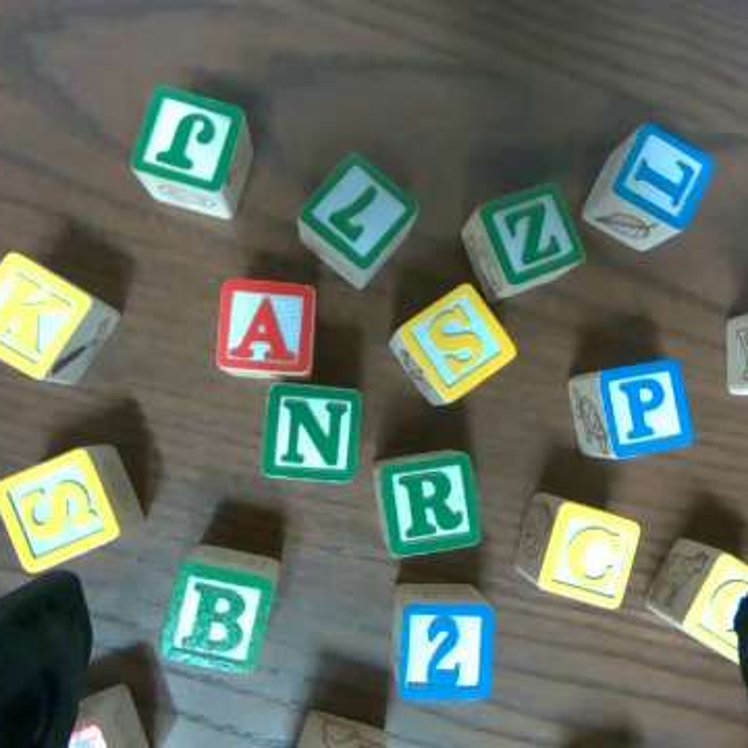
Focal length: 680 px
Input: Suppose a tracker confused the two and placed the red-lettered cube at (266,310) at the yellow cube at (451,343)'s location. In the image, is its error toward the left or right?
Output: Right
Input: Scanning the photo from left to right, which object comes up first: the red-lettered cube at (266,310) or the yellow cube at (451,343)?
Output: The red-lettered cube
